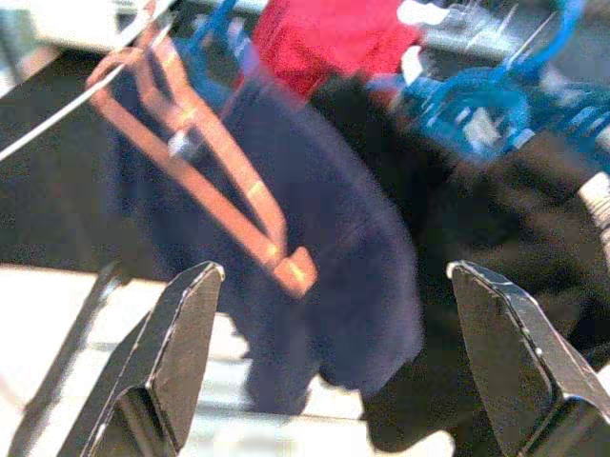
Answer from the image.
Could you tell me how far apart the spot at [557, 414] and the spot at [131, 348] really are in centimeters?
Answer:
7.8 cm.
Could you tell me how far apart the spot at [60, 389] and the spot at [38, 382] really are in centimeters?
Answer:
4.6 cm.
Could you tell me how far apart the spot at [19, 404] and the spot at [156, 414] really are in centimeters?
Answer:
91.6 cm.
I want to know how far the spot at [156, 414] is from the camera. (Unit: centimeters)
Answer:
7.0 cm.
